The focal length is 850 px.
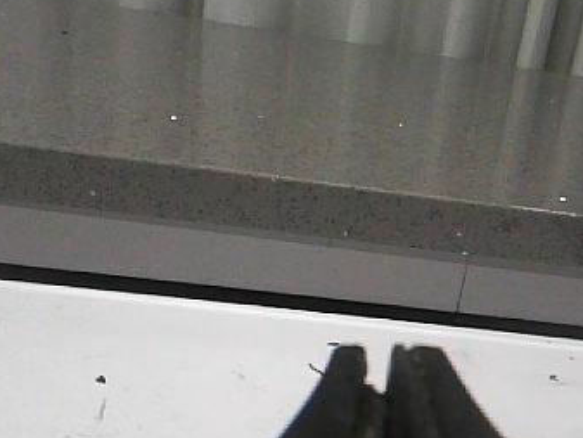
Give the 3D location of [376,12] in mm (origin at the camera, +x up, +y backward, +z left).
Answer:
(261, -1067, -107)

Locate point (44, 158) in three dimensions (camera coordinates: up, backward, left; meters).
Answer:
(0.039, -0.575, 0.158)

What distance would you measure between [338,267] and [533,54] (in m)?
0.589

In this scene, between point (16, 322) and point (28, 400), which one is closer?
point (28, 400)

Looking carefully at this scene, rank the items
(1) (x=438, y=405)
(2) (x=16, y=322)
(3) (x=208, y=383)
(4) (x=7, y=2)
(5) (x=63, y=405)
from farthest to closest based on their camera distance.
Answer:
(4) (x=7, y=2) → (2) (x=16, y=322) → (3) (x=208, y=383) → (5) (x=63, y=405) → (1) (x=438, y=405)

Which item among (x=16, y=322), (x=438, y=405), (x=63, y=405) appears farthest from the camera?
(x=16, y=322)

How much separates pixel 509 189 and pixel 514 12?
1.772 feet

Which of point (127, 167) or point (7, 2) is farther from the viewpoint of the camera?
point (7, 2)

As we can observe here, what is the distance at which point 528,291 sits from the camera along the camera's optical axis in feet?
1.960

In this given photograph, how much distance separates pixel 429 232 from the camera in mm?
576

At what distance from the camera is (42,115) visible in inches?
25.14

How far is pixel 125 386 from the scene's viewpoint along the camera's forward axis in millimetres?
494

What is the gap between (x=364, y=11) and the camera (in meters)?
1.056

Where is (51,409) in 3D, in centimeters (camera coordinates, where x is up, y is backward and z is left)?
(-10.0, -46.8, 12.4)

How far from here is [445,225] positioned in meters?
0.572

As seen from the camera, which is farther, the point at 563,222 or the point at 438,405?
the point at 563,222

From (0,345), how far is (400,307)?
0.856 feet

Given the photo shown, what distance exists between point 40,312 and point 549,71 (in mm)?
763

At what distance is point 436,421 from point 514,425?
1.376 ft

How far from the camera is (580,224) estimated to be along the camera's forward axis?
56.4 centimetres

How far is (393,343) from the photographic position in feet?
1.835

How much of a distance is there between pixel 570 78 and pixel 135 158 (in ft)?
2.270

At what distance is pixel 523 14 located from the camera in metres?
1.056
